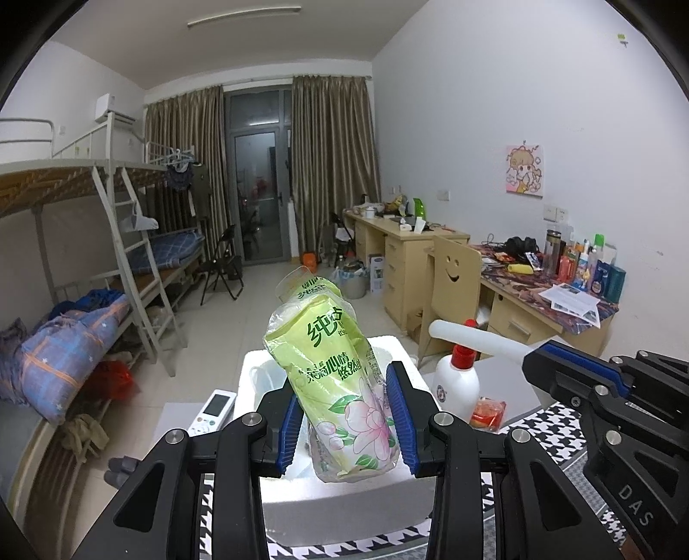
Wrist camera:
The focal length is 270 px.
closest to cam between the surface at [416, 283] and the surface at [296, 163]? Answer in a sentence.
Pretty sure it's the surface at [416, 283].
What's farther from the viewpoint: the surface at [277, 244] or the surface at [345, 290]? Answer in a sentence.
The surface at [277, 244] is further.
Can you tell how far the surface at [530, 447] is from the camera? Tell me briefly.
Somewhere near 6 cm.
Figure out whether the surface at [528, 396] or the surface at [236, 186] is nearer the camera. Answer in a sentence.
The surface at [528, 396] sits closer.
I'm wondering how far the surface at [528, 396] is from the surface at [345, 290]. Answer in a sentence.
I'd say 227 cm.
